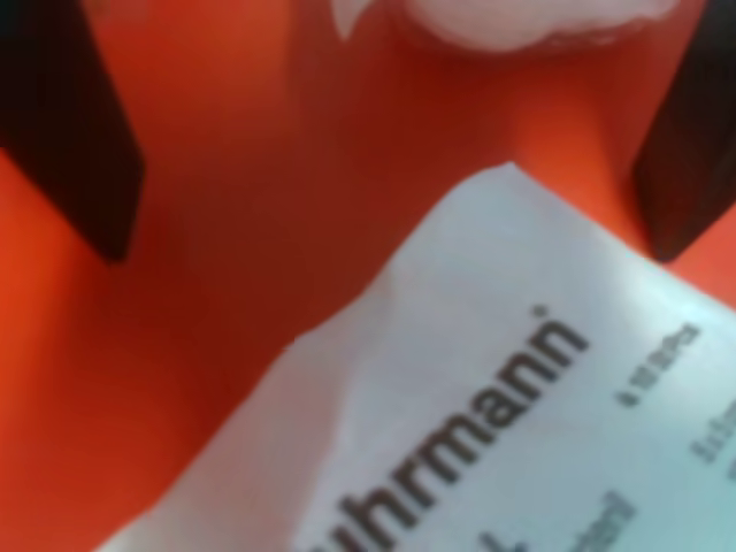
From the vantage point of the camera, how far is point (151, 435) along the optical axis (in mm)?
88

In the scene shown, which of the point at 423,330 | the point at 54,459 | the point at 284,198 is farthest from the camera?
the point at 284,198

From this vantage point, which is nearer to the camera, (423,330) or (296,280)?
(423,330)

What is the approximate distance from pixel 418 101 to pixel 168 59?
0.156ft

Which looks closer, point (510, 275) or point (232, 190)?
point (510, 275)

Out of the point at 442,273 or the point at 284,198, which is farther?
the point at 284,198

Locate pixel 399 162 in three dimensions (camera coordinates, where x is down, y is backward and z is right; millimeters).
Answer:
(-17, -112, 5)

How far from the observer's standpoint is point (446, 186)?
0.354 ft

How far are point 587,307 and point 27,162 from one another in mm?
65

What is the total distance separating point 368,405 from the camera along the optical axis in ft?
0.201

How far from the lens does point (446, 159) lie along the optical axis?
111 mm

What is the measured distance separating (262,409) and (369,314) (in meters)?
0.013

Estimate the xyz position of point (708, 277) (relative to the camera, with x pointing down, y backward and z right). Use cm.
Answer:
(0.1, -9.6, 4.6)

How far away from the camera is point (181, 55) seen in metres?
0.130

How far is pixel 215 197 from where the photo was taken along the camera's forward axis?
110 mm

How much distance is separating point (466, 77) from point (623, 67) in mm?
26

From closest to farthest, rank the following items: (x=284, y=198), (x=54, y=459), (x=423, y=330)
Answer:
(x=423, y=330) < (x=54, y=459) < (x=284, y=198)

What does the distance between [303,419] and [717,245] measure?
0.223 feet

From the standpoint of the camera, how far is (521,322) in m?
0.065

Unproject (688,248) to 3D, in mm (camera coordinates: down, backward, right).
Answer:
(-3, -98, 45)

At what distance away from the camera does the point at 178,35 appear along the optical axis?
0.133 m

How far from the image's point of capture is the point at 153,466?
0.086 meters

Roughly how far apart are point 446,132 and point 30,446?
0.247 feet
